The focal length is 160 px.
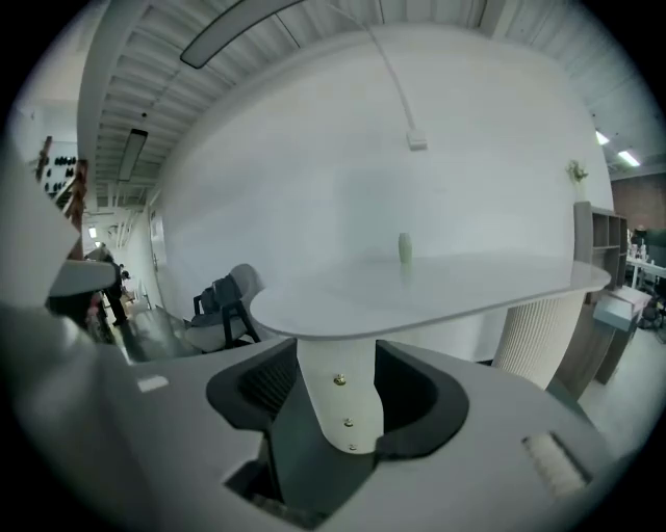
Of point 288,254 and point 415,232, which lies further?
point 288,254

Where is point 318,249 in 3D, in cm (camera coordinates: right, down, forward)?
(-8.8, -7.5, 87.4)

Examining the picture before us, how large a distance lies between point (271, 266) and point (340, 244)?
50.4 cm

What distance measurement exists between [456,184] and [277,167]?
1007 millimetres

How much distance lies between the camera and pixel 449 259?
64.1cm

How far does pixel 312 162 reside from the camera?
790 mm

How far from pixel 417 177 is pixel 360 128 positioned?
403mm

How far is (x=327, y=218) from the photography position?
82.8cm

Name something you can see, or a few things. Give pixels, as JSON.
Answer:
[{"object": "flat white leg", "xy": [338, 400]}, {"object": "white bench", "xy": [447, 286]}, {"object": "fat ribbed leg", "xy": [531, 334]}]

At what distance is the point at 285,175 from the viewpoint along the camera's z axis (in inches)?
33.58

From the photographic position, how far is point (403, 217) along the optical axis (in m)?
0.711

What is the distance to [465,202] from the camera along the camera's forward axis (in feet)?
1.971

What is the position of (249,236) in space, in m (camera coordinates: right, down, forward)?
(-0.604, -0.190, 1.019)

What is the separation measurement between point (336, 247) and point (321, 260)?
0.388 feet

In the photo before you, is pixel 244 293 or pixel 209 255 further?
pixel 209 255

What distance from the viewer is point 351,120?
0.679 meters

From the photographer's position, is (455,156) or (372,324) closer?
(372,324)

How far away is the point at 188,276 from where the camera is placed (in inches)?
56.41
